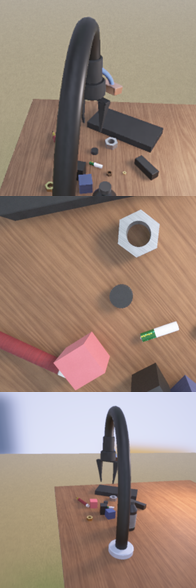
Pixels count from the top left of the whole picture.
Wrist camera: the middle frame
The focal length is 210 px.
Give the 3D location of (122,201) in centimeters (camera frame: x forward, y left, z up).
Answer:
(21.9, -2.6, 9.4)

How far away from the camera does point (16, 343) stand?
0.25m

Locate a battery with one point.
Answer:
[159, 331]

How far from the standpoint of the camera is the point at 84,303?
244 mm

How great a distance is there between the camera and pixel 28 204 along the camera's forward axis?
21.0 centimetres

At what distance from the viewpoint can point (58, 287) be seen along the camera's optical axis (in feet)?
0.81

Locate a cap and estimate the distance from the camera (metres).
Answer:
[121, 296], 0.222 metres

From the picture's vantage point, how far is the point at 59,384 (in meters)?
0.27

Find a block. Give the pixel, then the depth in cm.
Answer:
[83, 361], 21.5 cm

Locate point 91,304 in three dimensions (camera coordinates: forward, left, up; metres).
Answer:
(0.243, 0.006, -0.013)

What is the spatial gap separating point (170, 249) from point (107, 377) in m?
0.17

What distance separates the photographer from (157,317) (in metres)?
0.23

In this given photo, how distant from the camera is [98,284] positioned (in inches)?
9.35

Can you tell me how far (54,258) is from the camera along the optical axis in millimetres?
242
